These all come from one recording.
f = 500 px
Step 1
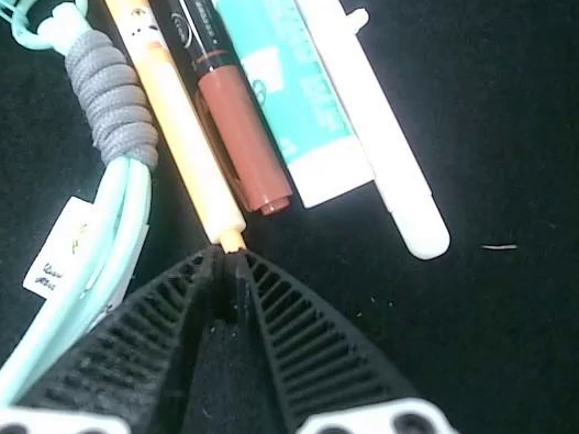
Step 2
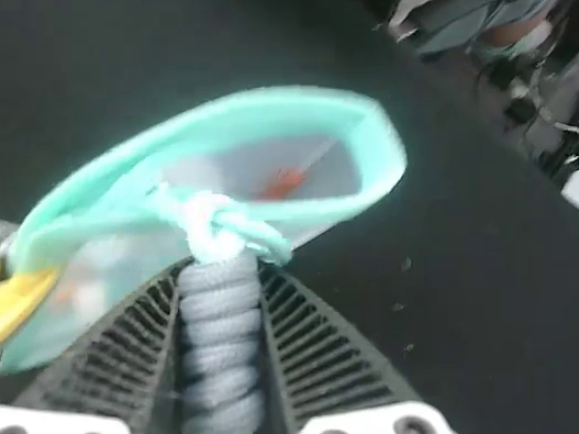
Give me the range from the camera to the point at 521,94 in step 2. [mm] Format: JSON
{"value_mm": 1635}
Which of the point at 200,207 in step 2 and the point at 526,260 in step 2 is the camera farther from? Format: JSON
{"value": "point at 526,260 in step 2"}
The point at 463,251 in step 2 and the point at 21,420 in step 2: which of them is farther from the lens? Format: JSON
{"value": "point at 463,251 in step 2"}
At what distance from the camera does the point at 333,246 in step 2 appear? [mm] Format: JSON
{"value_mm": 396}
